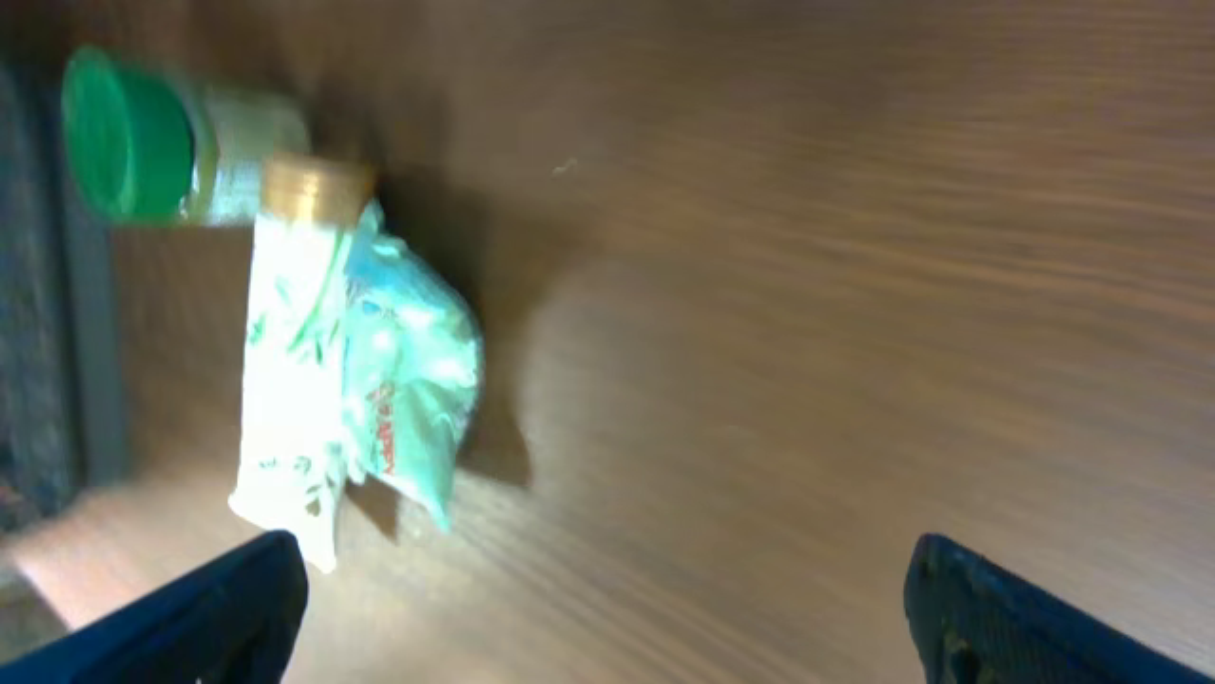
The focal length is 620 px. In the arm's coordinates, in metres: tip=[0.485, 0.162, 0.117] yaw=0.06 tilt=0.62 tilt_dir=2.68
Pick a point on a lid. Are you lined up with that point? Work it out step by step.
Lid: at (128, 141)
Where the gripper would land if lowered straight down: (806, 404)
Offset right in the image ≈ -0.255 m
Offset up in the image ≈ 0.094 m
Image right, in the arm's axes = (cos(yaw), sin(yaw)) = (cos(0.06), sin(0.06)) = (0.998, 0.060)
Image up, in the arm's axes = (-sin(yaw), cos(yaw)) = (-0.060, 0.998)
Move = offset right × image right + offset up × image up = -0.255 × (0.998, 0.060) + 0.094 × (-0.060, 0.998) = (-0.260, 0.079) m
New position = tip + move = (0.485, 0.162) + (-0.260, 0.079) = (0.225, 0.241) m
Distance to move = √((-0.260)² + 0.079²) = 0.272 m
Lined up (within 0.02 m)? 0.272 ≥ 0.02, so no
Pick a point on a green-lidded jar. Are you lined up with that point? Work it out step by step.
Green-lidded jar: at (171, 139)
Where the gripper would land if lowered straight down: (806, 404)
Offset right in the image ≈ -0.249 m
Offset up in the image ≈ 0.097 m
Image right, in the arm's axes = (cos(yaw), sin(yaw)) = (cos(0.06), sin(0.06)) = (0.998, 0.060)
Image up, in the arm's axes = (-sin(yaw), cos(yaw)) = (-0.060, 0.998)
Move = offset right × image right + offset up × image up = -0.249 × (0.998, 0.060) + 0.097 × (-0.060, 0.998) = (-0.254, 0.082) m
New position = tip + move = (0.485, 0.162) + (-0.254, 0.082) = (0.231, 0.244) m
Distance to move = √((-0.254)² + 0.082²) = 0.267 m
Lined up (within 0.02 m)? 0.267 ≥ 0.02, so no
